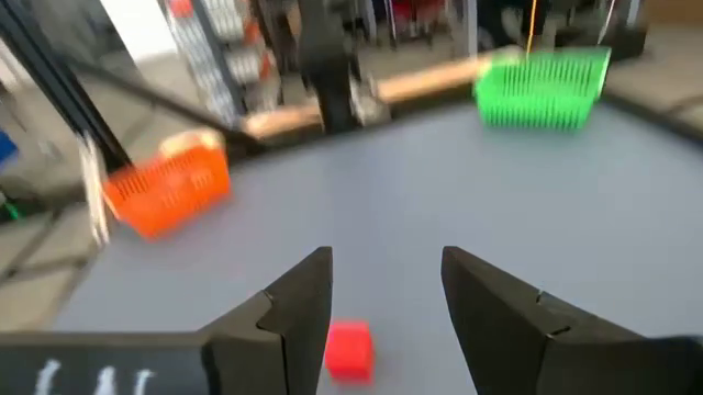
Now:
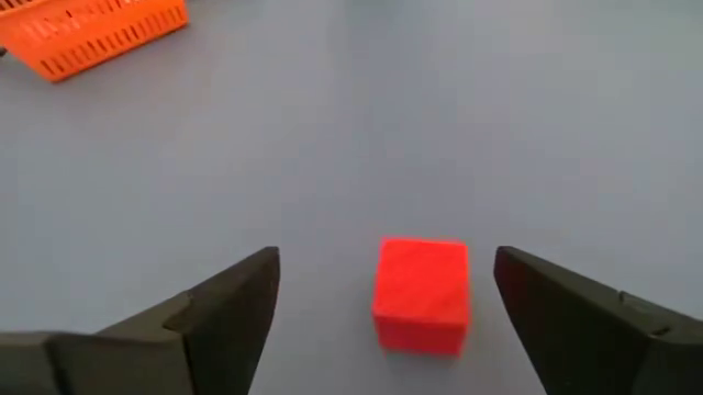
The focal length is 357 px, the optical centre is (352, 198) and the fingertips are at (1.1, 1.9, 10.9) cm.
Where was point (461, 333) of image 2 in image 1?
[367, 372]
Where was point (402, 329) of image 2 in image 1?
[339, 370]
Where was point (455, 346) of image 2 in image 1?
[366, 380]
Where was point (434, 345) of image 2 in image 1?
[355, 378]
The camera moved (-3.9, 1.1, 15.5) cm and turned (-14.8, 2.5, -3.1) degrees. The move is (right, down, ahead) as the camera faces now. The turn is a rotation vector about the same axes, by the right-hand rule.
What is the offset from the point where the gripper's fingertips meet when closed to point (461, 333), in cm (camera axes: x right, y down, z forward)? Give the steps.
In image 1: (367, 372)
Lens distortion: small
Corrected for the turn = (367, 372) rotated by (14.8, -2.5, 3.1) degrees = (344, 269)
Shift in x = 344 − 461 = -117 px
Pixels from centre = 344 − 352 = -8 px
Depth = (focal length × move right − pixels from centre × move ahead) ÷ shift = (357 × (-3.9) − (-8) × 15.5) ÷ (-117) = (-1392.3 − (-124)) ÷ (-117) = -1268.3 ÷ (-117) = 10.8 cm
Right of the camera = (x − centre x) × depth ÷ focal length = (461 − 352) × 10.8 ÷ 357 = 3.3 cm
Down from the camera = (y − centre y) × depth ÷ focal length = (333 − 198) × 10.8 ÷ 357 = 4.1 cm
From the fingertips = (right, down, depth) − fingertips = (3.3, 4.1, 10.8) − (1.1, 1.9, 10.9) = (2.2, 2.2, -0.1) cm
If I closed now, would that point be between the fingertips? no
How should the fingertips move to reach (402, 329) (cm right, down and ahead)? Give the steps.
In image 1: (339, 370)
Lens distortion: small
Corrected for the turn = (339, 370) rotated by (14.8, -2.5, 3.1) degrees = (319, 266)
Shift in x = 319 − 402 = -83 px
Pixels from centre = 319 − 352 = -33 px
Depth = (focal length × move right − pixels from centre × move ahead) ÷ shift = (357 × (-3.9) − (-33) × 15.5) ÷ (-83) = (-1392.3 − (-511.5)) ÷ (-83) = -880.8 ÷ (-83) = 10.6 cm
Right of the camera = (x − centre x) × depth ÷ focal length = (402 − 352) × 10.6 ÷ 357 = 1.5 cm
Down from the camera = (y − centre y) × depth ÷ focal length = (329 − 198) × 10.6 ÷ 357 = 3.9 cm
From the fingertips = (right, down, depth) − fingertips = (1.5, 3.9, 10.6) − (1.1, 1.9, 10.9) = (0.4, 2.0, -0.3) cm
If I closed now, would that point be between the fingertips? no
